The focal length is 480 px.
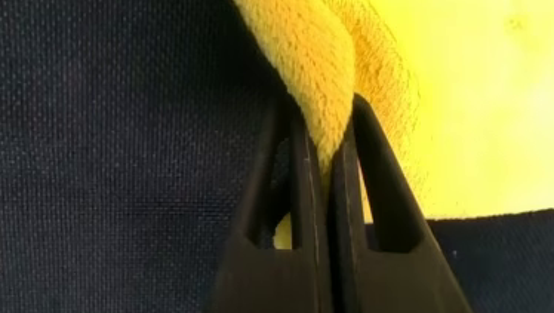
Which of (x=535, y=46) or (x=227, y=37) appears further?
(x=535, y=46)

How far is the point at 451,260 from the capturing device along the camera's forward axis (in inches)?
6.74

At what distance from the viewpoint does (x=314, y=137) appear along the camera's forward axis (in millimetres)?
112

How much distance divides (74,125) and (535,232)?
16.1 centimetres

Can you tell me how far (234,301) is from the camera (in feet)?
0.264

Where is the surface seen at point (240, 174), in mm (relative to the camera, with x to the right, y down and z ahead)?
(-11, 5, 142)

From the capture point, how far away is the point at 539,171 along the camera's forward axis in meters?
0.174

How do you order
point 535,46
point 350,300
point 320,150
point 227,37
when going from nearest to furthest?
point 350,300 < point 320,150 < point 227,37 < point 535,46

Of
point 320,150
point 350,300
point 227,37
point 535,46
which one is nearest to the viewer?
point 350,300

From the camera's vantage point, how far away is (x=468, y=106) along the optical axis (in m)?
0.158

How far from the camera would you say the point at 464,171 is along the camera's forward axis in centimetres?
16.6

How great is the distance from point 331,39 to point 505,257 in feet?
0.369

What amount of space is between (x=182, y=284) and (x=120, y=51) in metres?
0.071

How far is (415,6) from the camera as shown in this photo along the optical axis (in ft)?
0.472

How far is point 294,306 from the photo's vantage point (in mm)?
81

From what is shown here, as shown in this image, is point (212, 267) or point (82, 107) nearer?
point (82, 107)

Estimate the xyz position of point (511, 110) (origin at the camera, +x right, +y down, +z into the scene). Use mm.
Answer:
(79, -15, 163)

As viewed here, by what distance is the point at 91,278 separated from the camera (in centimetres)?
13.8

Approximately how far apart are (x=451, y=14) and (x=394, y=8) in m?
0.020

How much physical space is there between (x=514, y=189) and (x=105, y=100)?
142 millimetres

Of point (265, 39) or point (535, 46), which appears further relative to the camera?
point (535, 46)

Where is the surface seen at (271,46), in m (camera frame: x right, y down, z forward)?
(-0.001, -0.027, 0.118)

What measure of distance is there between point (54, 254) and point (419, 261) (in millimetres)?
100
